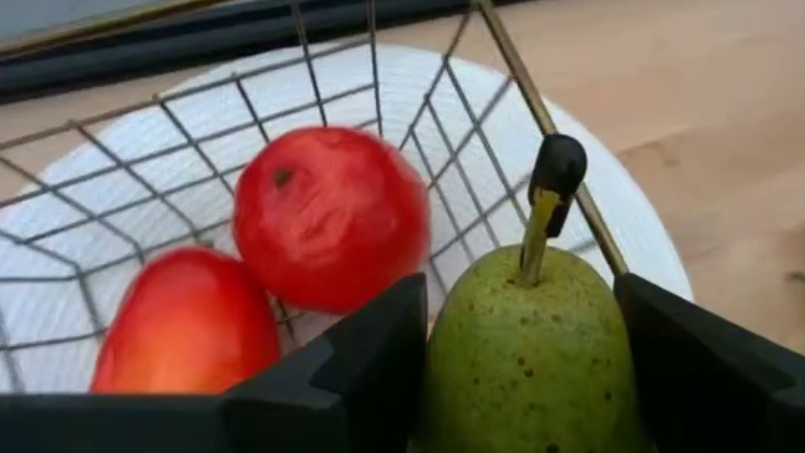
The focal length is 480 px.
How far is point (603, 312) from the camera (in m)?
0.085
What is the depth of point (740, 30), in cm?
33.8
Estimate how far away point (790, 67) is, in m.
0.339
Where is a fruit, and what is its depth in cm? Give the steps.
Pixel: (330, 227)
Edge pixels: (249, 268), (407, 164)
Apparent size = sqrt((407 - 249)**2 + (268 - 164)**2) = 189 px
Actual size ~ 7.2 cm
Depth = focal length * actual size / apparent size = 480 * 7.2 / 189 = 18.3 cm
